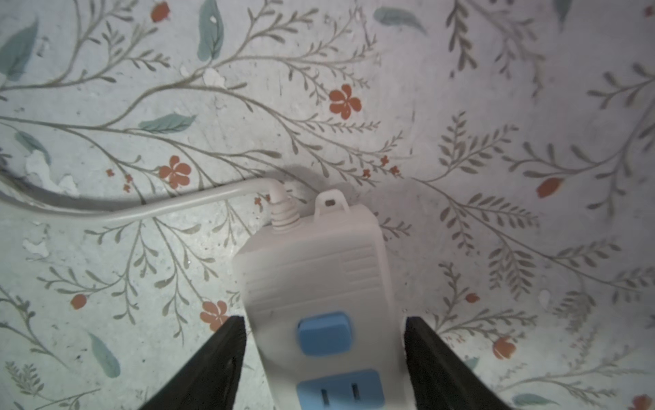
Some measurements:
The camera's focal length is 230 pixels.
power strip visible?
yes
